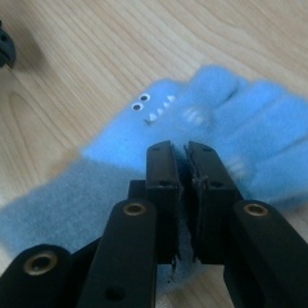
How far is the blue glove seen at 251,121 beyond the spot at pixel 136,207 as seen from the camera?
29 millimetres
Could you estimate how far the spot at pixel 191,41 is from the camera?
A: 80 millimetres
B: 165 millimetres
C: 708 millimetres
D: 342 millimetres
B
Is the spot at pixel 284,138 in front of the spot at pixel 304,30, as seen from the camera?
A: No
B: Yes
B
